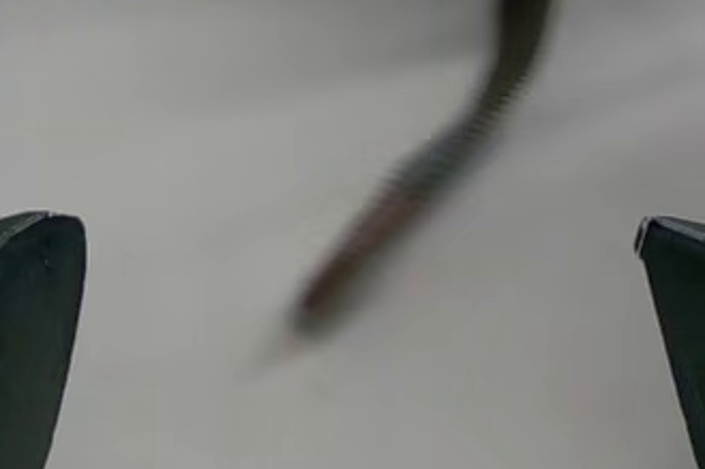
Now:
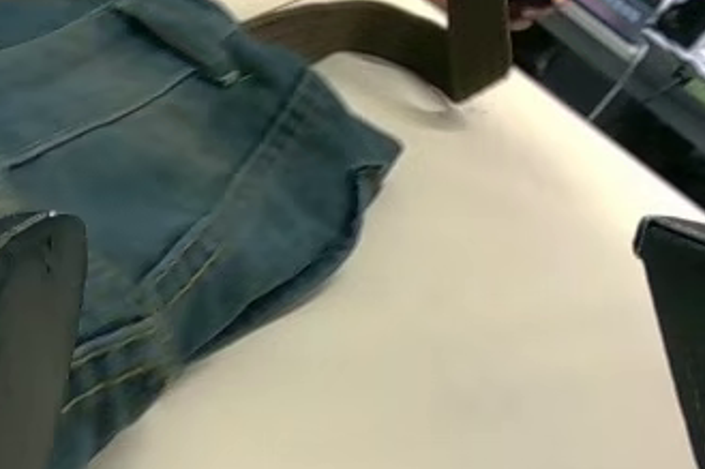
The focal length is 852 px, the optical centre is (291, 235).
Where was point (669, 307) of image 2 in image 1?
on the gripper
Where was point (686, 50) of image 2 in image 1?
out of view
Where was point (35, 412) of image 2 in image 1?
on the gripper
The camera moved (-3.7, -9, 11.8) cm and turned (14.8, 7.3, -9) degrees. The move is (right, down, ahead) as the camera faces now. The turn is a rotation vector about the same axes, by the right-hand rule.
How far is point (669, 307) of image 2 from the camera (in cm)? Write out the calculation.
In image 1: it moves with the camera, so can't triangulate
Depth ≈ 9.4 cm
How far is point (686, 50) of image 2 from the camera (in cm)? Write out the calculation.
In image 1: out of view, so can't triangulate
Depth ≈ 116.3 cm
